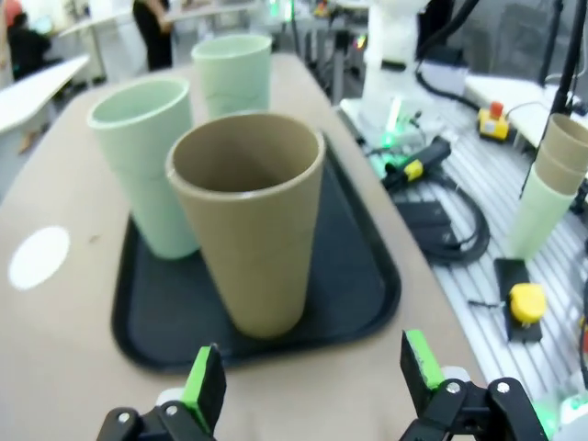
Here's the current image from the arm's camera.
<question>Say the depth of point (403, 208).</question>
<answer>About 56.5 cm.</answer>
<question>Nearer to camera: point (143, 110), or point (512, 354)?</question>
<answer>I'd say point (143, 110).</answer>
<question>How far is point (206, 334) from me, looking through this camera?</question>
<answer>Roughly 26.9 cm.</answer>
